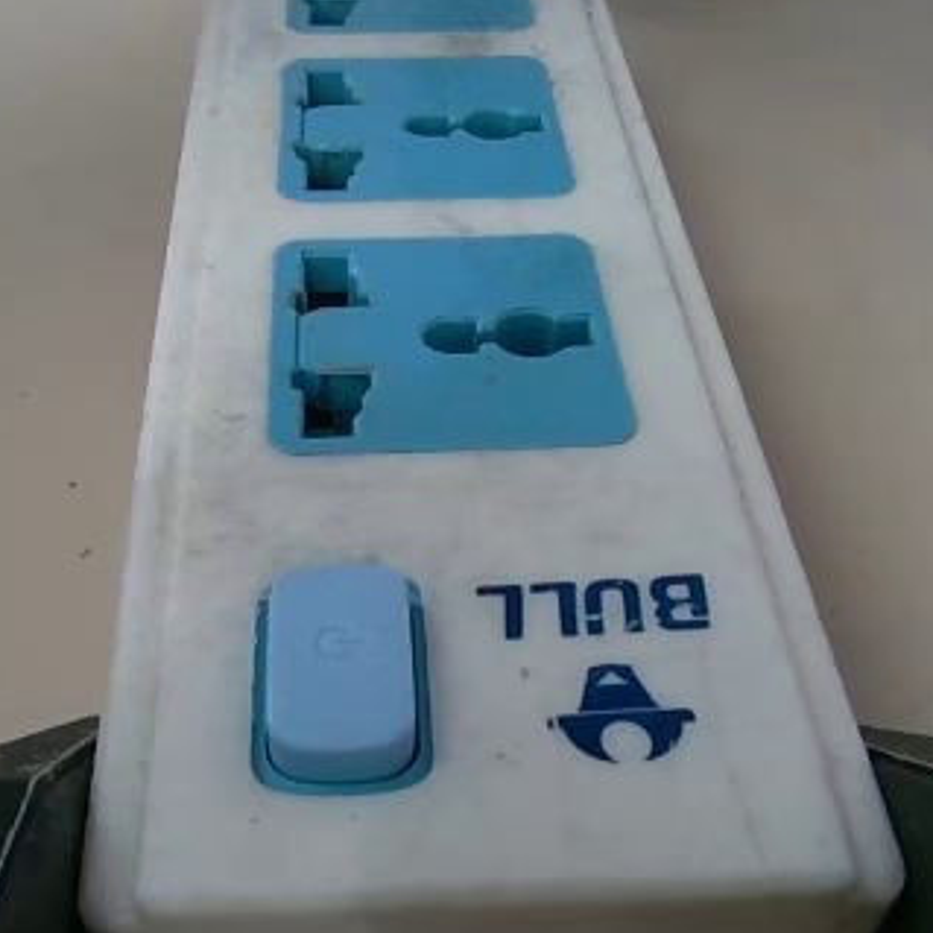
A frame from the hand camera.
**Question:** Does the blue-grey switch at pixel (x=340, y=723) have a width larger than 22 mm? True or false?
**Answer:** False.

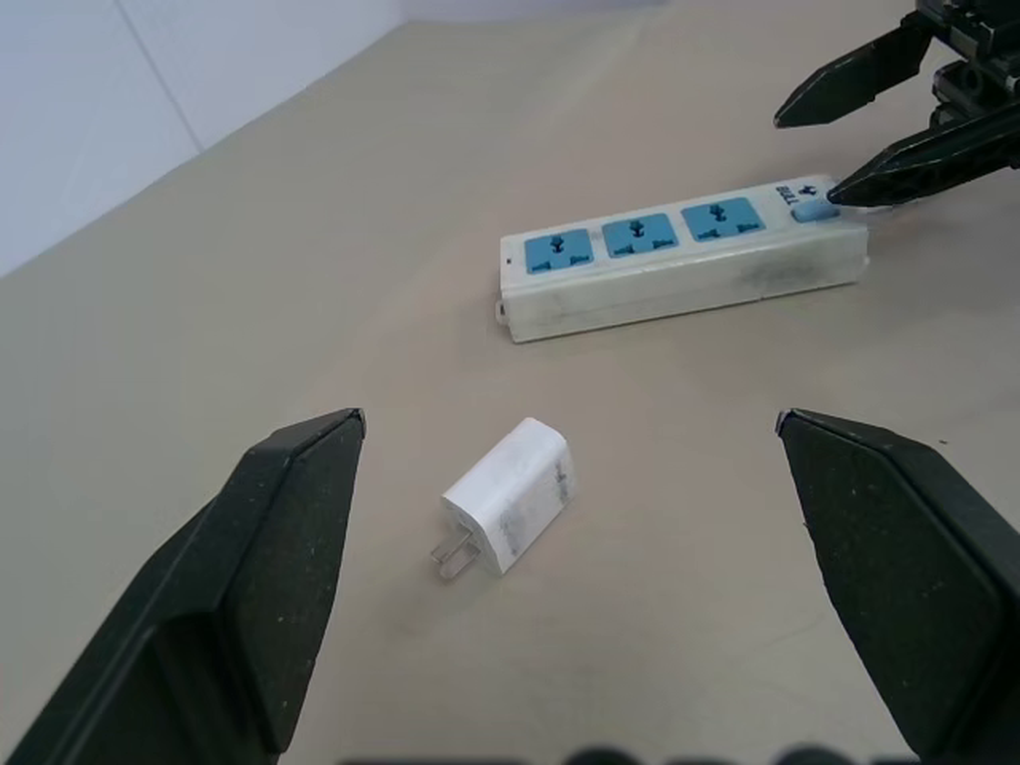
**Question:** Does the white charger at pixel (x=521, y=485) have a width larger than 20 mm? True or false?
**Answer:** True.

